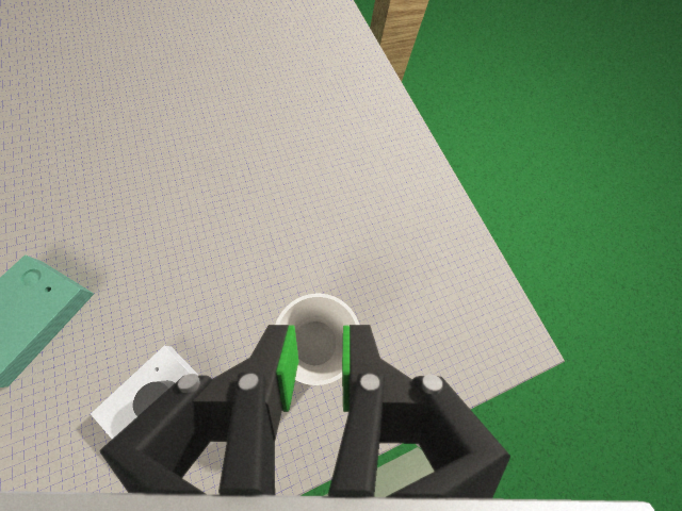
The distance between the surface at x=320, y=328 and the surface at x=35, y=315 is 26.7 centimetres.
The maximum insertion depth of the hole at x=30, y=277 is 0.3 centimetres.
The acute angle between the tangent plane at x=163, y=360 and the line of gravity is 90 deg.
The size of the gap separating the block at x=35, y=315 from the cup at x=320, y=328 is 20.6 centimetres.
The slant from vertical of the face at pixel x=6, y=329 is 90 deg.
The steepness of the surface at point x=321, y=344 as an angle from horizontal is 0 deg.
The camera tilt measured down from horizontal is 69 deg.
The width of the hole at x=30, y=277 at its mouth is 1.7 centimetres.
